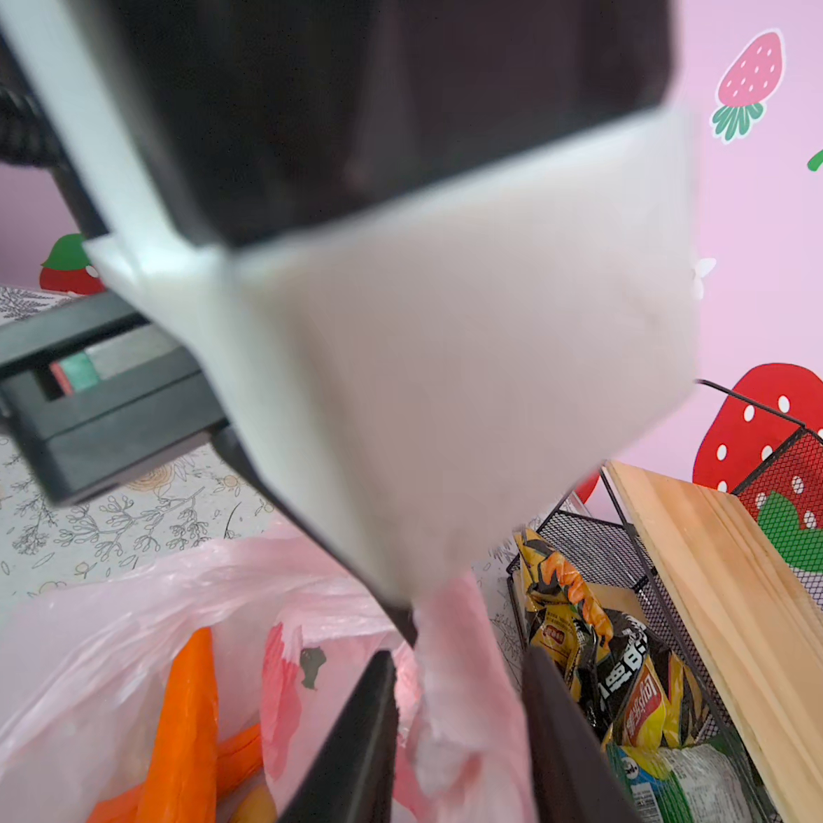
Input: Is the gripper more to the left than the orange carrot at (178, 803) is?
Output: No
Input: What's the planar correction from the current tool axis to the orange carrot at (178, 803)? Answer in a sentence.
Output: It's 11.3 cm left and 13.4 cm down in the gripper's frame.
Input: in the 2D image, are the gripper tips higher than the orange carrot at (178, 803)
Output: Yes.
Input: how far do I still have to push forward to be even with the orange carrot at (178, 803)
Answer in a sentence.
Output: Only counting the approach direction, the orange carrot at (178, 803) is forward of the fingertip plane by 4.3 cm.
